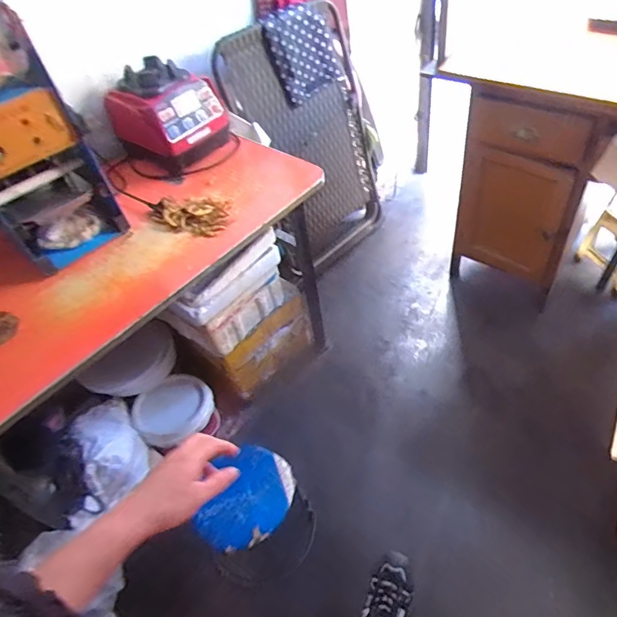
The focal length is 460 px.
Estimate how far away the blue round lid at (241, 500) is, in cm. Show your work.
Edges: (261, 446), (225, 553)
Real size ≈ 28.3 cm
Apparent size = √((261 - 225)² + (553 - 446)²) = 113 px
Distance = focal length · real size / apparent size = 460 · 28.3 / 113 = 115.2 cm
